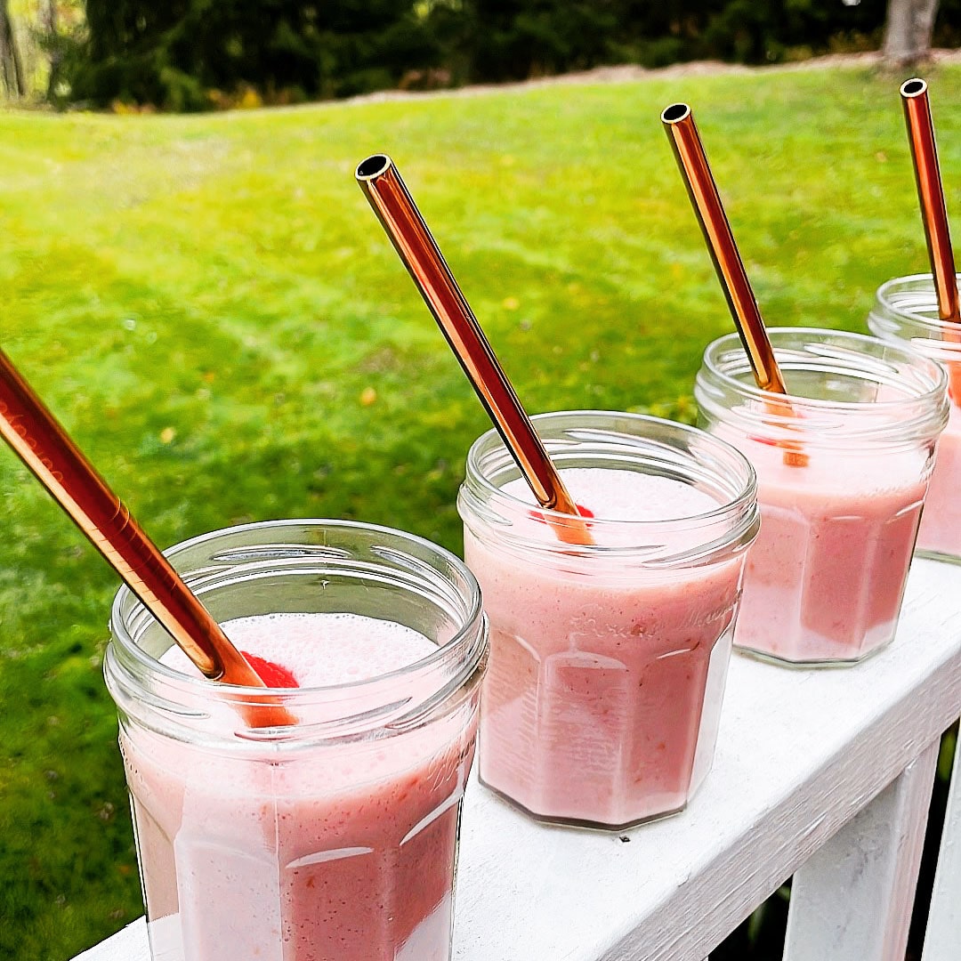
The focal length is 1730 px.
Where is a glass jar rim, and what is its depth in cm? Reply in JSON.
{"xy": [289, 694], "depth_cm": 38.4}
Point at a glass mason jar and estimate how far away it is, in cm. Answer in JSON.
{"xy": [609, 615], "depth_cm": 46.1}
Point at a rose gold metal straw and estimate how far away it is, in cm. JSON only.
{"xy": [466, 335], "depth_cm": 43.2}
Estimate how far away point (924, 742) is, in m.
0.59
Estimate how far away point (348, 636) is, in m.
0.45
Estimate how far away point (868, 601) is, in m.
0.57
